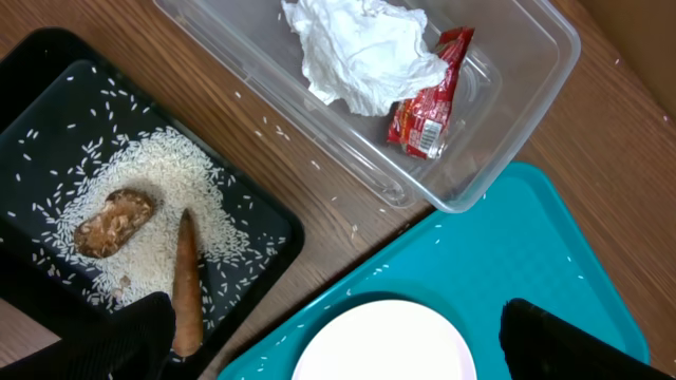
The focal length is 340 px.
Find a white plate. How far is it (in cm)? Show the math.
Pixel: (391, 341)
Opposite edges: (312, 339), (463, 339)
Apparent size = 463 - 312 = 151 px
Physical size ~ 15.3 cm
Depth = focal length * physical size / apparent size = 340 * 15.3 / 151 = 34.5 cm
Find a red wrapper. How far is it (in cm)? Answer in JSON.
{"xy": [418, 125], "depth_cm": 33.4}
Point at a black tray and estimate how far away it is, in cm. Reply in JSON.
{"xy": [45, 103], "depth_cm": 29.2}
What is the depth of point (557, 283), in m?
0.38
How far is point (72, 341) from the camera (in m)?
0.06
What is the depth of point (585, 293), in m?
0.39
